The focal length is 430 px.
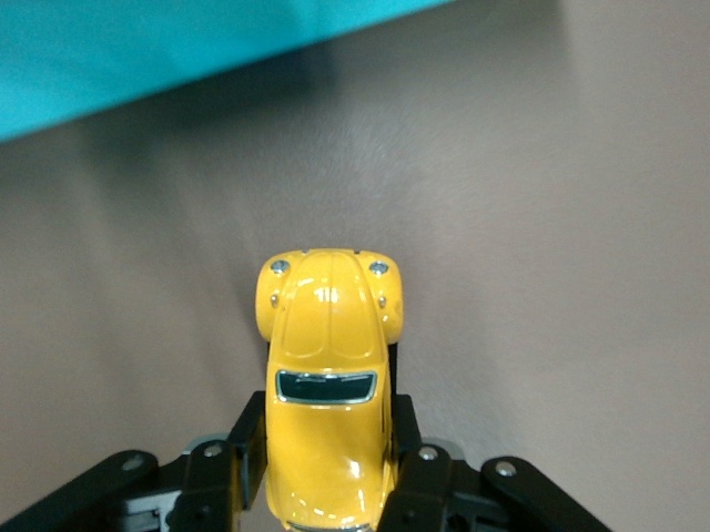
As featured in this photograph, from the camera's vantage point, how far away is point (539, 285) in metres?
0.192

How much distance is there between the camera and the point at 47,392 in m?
0.202

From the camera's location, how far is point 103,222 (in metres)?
0.192

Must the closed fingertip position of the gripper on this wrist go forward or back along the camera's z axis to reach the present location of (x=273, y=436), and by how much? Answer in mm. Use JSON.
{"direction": "back", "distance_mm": 36}

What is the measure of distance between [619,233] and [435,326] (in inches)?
3.59

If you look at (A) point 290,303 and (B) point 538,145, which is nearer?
(A) point 290,303

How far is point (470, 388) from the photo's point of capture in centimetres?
19.9

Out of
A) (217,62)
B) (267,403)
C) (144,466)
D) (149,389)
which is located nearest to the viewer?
(144,466)

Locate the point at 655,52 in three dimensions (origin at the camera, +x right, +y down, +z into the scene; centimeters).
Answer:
(12.5, -9.2, 17.9)

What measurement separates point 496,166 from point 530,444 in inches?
5.14

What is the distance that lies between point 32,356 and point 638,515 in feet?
0.980

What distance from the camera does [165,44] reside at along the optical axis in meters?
0.171

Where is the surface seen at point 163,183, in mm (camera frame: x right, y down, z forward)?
(-86, -39, 189)

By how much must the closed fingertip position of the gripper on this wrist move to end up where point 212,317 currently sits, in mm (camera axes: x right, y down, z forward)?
(-57, -41, 32)

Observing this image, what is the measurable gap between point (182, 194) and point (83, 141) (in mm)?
49

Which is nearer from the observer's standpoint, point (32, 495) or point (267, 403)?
point (267, 403)

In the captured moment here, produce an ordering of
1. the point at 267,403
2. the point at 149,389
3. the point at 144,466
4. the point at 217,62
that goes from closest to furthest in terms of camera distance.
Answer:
1. the point at 144,466
2. the point at 267,403
3. the point at 217,62
4. the point at 149,389

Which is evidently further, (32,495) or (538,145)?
(32,495)

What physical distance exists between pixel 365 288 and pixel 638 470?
17.3 cm

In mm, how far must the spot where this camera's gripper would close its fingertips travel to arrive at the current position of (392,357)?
44

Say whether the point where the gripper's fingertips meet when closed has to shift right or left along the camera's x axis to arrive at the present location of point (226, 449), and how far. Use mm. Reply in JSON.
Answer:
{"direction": "left", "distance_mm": 26}

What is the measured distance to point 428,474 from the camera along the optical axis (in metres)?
0.107

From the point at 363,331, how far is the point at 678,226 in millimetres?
156

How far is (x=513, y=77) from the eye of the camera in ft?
0.595

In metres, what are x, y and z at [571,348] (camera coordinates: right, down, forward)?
(0.098, 0.036, 0.196)

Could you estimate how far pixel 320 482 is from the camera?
126mm

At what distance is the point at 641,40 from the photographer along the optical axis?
17.9 centimetres
